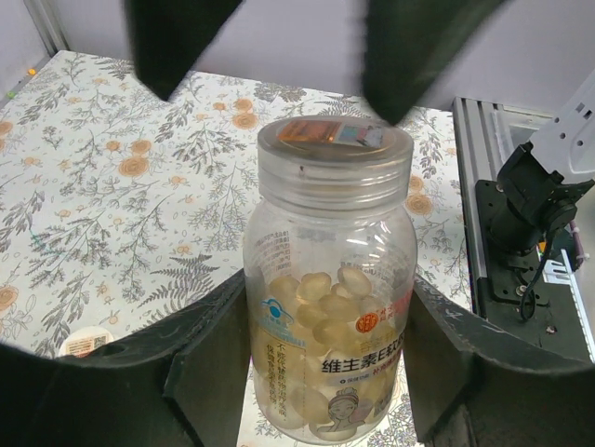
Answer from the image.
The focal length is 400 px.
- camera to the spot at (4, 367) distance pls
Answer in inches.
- About 1.6 inches.
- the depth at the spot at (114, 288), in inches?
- Somewhere near 18.4 inches.
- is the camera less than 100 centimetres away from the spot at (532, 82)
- Yep.
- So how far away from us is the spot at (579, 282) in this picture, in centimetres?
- 48.6 centimetres.
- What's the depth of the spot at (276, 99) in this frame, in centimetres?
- The depth is 68.9 centimetres.
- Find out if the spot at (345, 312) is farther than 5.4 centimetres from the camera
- Yep.
